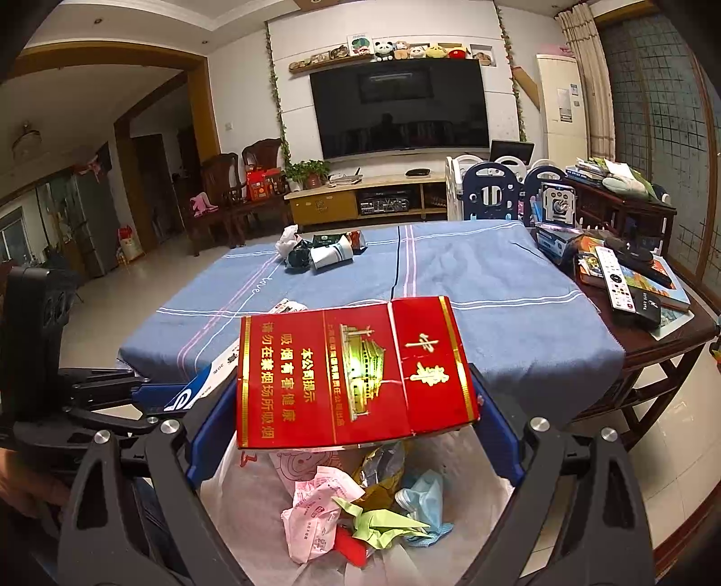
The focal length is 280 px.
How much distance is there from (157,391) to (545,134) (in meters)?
2.985

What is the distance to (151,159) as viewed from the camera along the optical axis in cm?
339.4

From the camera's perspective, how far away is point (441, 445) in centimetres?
29.0

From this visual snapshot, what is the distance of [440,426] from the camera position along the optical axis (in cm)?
8.5

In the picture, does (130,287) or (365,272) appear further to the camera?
(130,287)

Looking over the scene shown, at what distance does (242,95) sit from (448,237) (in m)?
3.060

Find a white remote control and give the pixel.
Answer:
[615,280]

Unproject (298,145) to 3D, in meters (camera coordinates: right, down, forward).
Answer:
(-0.607, -1.527, 2.554)

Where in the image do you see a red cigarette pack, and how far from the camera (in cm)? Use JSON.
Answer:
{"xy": [352, 374], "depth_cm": 9.6}

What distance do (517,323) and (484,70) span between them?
113.08 inches

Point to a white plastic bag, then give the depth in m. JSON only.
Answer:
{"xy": [244, 492], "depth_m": 0.217}

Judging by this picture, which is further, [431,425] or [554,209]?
[554,209]

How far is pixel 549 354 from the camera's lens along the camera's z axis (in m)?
0.276

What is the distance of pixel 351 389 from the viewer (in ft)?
0.304

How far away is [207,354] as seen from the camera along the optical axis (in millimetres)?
380

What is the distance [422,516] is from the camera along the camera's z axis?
243mm

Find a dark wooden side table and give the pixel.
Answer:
(667, 352)

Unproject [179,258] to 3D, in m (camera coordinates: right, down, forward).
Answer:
(-2.108, -0.407, 2.790)

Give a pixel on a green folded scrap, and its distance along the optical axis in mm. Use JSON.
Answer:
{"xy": [383, 528], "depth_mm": 244}

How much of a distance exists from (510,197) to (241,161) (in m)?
2.762

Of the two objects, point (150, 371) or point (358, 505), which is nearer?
point (358, 505)

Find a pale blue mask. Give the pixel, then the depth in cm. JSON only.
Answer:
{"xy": [426, 496], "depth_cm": 25.8}

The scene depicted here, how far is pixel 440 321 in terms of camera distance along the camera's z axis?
107 millimetres
